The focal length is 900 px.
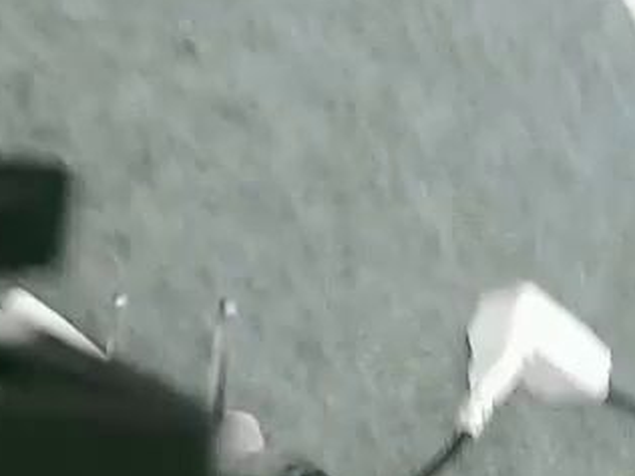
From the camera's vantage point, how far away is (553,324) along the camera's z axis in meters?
0.36

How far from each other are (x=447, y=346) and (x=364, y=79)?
0.11 m

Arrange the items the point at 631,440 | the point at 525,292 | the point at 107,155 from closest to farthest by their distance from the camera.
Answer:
the point at 107,155, the point at 525,292, the point at 631,440

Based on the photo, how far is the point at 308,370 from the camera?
0.33 meters

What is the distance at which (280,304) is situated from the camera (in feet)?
1.10

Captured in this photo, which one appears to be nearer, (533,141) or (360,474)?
(360,474)

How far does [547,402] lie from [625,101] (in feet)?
0.49

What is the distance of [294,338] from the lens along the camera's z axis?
1.095 ft

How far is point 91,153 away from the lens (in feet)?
1.02

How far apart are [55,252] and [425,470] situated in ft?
0.84

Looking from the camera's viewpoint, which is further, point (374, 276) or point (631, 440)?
point (631, 440)

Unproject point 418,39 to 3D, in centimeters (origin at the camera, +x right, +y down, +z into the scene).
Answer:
(4.2, -8.3, 39.5)

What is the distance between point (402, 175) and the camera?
375 millimetres

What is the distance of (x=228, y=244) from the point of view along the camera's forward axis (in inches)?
12.99

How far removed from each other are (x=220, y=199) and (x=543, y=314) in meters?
0.13

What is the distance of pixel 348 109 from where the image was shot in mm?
370

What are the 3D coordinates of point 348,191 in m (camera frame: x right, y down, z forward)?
(0.012, -0.018, 0.361)

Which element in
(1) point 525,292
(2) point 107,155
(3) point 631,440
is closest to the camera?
(2) point 107,155

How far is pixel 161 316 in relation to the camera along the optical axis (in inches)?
12.21

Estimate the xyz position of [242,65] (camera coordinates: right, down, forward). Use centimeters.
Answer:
(-2.9, -6.6, 35.1)

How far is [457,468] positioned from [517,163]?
13.4cm

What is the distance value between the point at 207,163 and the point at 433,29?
12.5 centimetres
